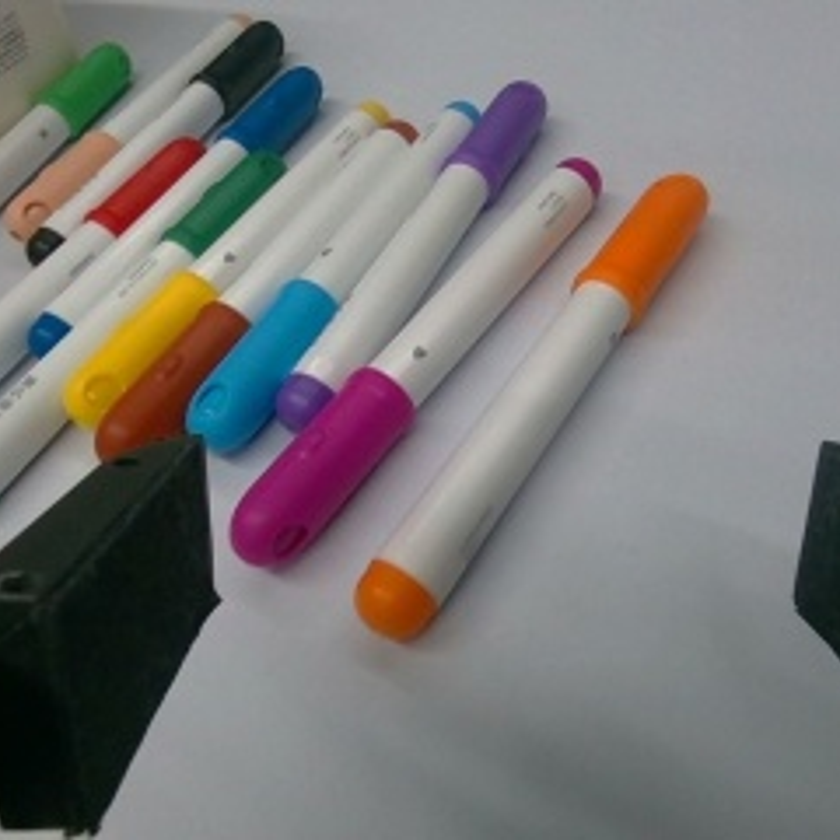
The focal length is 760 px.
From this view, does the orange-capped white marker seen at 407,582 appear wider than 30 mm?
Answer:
No.
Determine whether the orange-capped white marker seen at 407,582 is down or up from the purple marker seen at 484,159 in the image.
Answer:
down
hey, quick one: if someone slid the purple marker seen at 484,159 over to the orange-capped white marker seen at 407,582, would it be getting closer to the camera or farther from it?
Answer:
closer
